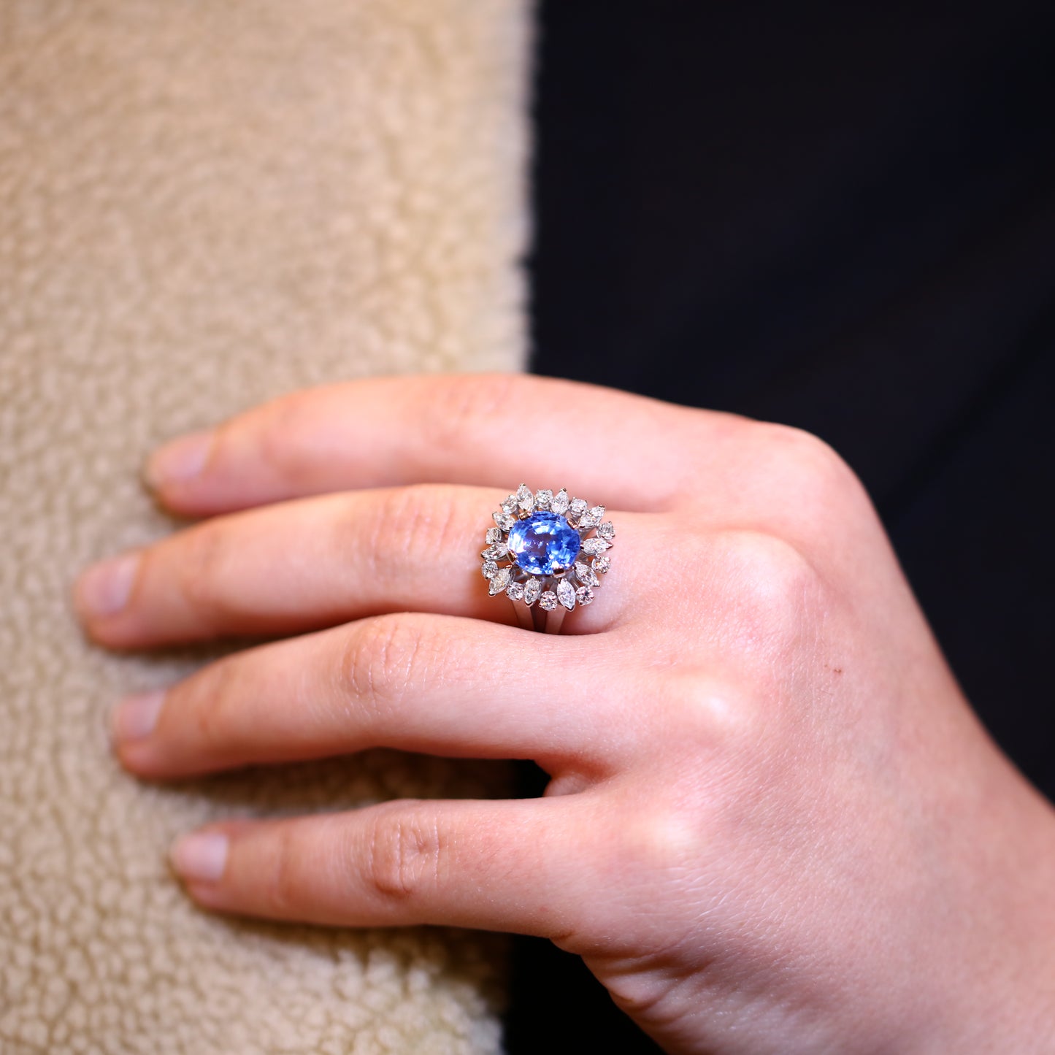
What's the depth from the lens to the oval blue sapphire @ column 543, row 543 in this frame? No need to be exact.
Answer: 8 in
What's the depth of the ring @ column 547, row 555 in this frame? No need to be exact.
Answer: 8 in
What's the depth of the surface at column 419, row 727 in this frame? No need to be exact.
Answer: 8 in
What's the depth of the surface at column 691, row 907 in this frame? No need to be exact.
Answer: 7 in
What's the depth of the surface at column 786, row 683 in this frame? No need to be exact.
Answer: 8 in
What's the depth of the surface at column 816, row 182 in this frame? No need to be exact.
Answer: 11 in
